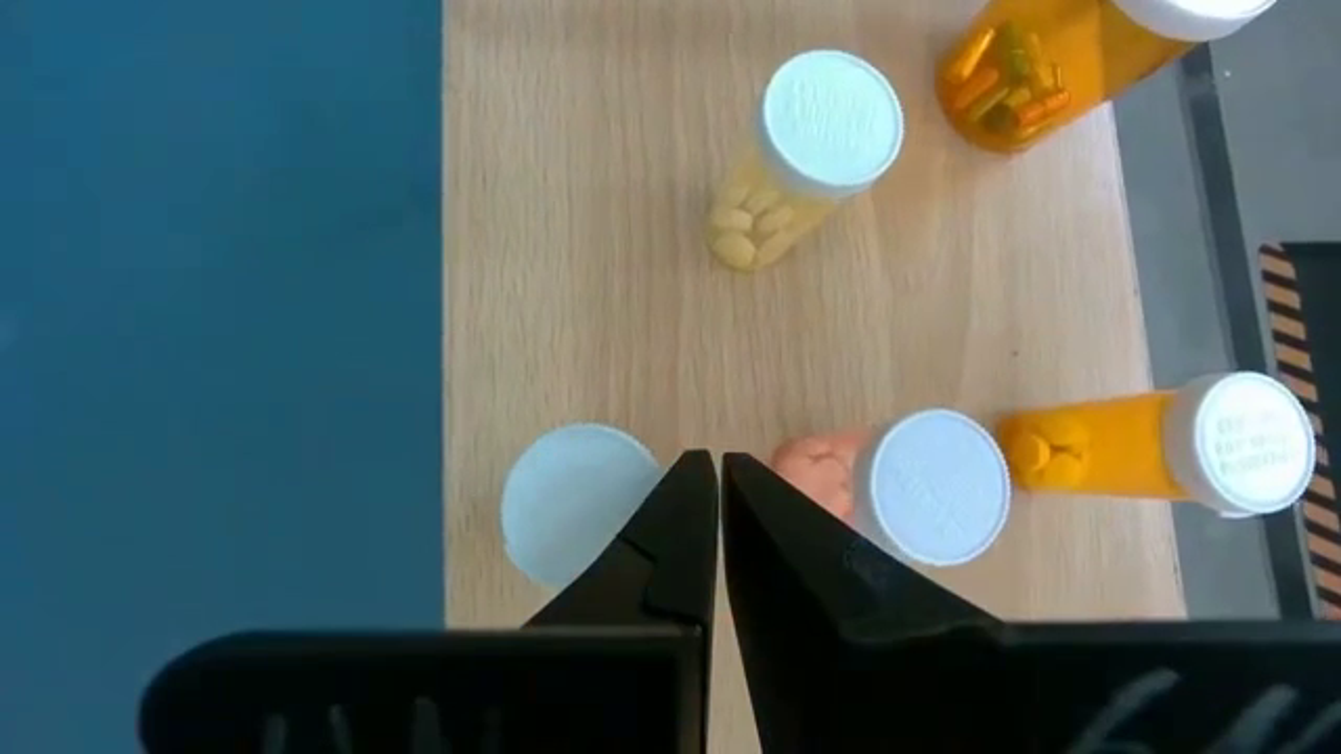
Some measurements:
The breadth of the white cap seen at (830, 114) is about 26 mm.
